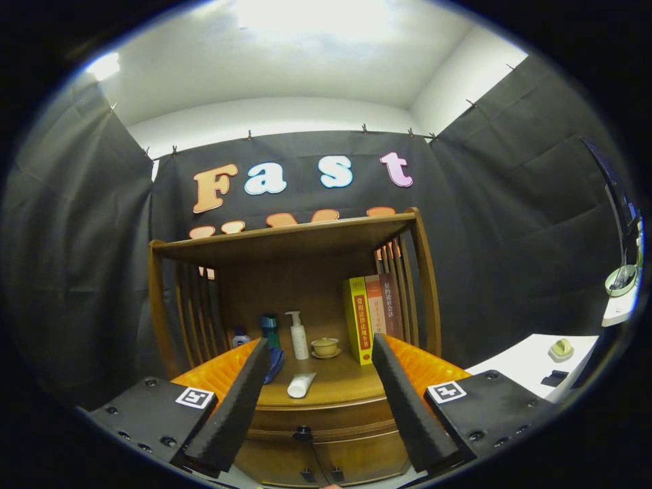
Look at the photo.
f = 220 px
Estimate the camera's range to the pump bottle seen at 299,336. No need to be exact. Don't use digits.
Sixty-four centimetres
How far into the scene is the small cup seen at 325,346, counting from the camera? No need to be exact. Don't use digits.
Sixty-one centimetres
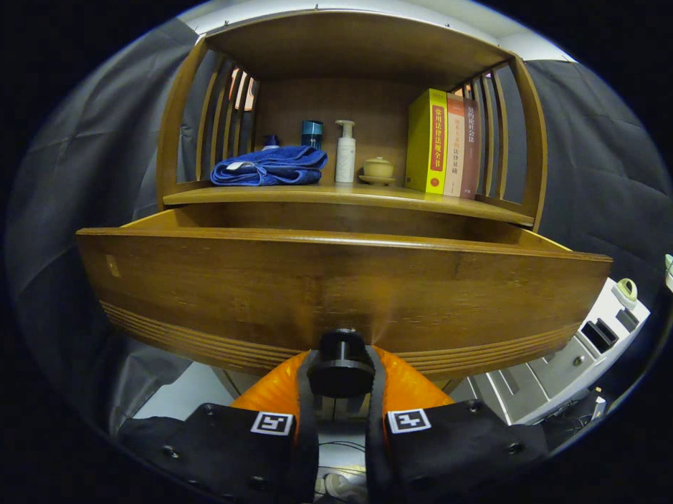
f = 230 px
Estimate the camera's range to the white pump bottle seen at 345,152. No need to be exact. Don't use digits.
Fifty-six centimetres
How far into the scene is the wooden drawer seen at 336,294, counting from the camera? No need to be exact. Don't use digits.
Thirteen centimetres
